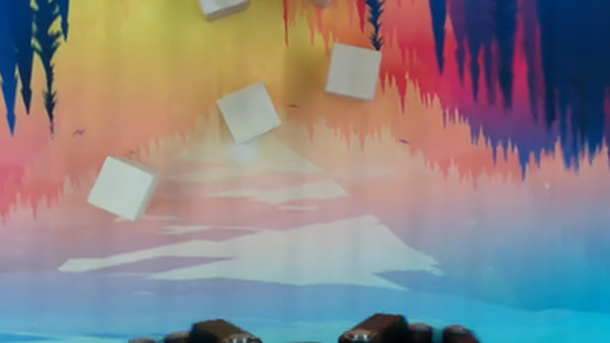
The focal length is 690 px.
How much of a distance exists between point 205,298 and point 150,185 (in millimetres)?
86

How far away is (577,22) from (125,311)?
1.149 ft

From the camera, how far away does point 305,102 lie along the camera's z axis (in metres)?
0.45

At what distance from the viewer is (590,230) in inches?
18.22

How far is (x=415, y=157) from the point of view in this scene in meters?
0.45

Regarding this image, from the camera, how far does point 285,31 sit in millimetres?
444

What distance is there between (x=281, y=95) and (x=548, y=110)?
177mm

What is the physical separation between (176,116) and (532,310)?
0.27 m

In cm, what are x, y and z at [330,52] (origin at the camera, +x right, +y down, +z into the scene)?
(1.6, -7.7, 44.6)

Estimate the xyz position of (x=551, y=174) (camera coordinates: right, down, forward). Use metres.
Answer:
(0.164, 0.002, 0.459)

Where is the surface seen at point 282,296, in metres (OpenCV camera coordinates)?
(-0.014, 0.082, 0.454)

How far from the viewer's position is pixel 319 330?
457mm

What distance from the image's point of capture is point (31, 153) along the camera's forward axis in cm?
43.9

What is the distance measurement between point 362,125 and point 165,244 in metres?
0.15

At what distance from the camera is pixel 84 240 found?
1.457 feet

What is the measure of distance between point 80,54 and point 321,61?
6.05 inches

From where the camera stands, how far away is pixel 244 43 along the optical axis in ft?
1.45

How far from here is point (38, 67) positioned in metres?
0.44
